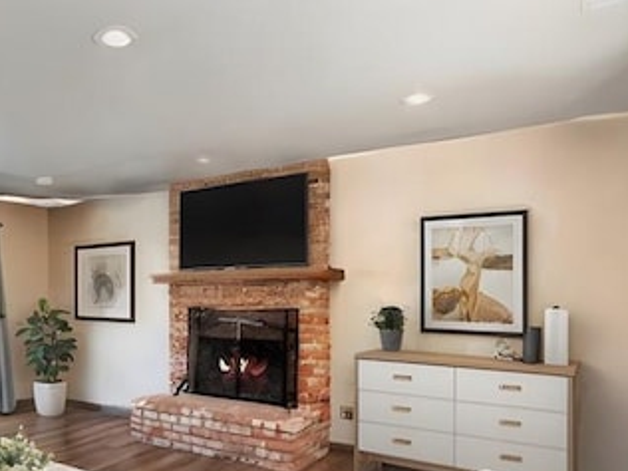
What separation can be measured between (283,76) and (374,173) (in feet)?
6.67

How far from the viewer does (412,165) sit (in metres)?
4.61

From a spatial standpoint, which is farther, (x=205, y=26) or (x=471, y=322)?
(x=471, y=322)

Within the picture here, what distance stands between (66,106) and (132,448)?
299cm

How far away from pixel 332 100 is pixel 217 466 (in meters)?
2.84

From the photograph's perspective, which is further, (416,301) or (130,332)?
(130,332)

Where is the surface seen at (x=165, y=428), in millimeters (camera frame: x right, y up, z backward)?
(-1312, -1720, -4468)

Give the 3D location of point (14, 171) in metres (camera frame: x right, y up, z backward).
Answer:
(-2.59, 0.57, -4.27)

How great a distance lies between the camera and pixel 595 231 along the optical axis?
160 inches

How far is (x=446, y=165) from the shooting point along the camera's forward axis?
14.7 feet

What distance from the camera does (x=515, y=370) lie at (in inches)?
144

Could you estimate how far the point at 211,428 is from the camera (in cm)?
430

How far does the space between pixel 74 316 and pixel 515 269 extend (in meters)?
4.63

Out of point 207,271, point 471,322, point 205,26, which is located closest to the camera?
point 205,26

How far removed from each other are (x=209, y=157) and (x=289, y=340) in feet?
5.66

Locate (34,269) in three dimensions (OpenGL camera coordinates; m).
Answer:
(-3.42, -0.40, -6.00)

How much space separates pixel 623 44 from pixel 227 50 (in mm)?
1663

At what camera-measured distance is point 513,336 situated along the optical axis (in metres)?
4.16

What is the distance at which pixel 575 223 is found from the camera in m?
4.11

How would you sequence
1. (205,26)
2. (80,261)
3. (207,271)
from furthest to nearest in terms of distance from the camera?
(80,261) → (207,271) → (205,26)

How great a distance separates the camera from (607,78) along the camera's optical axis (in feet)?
10.2

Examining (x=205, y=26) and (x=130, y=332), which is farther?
(x=130, y=332)

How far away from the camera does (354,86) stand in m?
3.02
